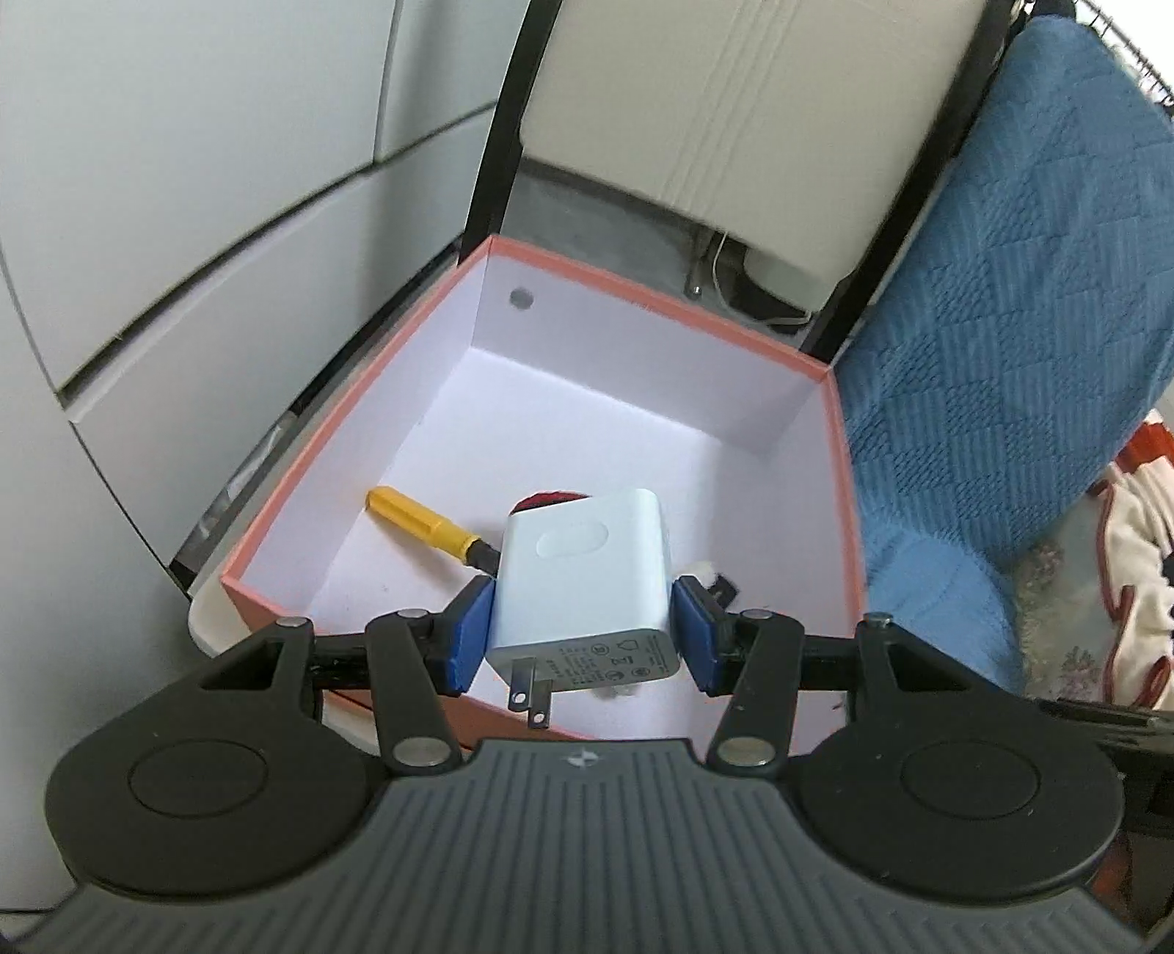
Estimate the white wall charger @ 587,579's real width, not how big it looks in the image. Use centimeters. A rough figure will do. 4
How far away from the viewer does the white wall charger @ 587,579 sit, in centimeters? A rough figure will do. 14
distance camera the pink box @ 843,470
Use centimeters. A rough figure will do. 36
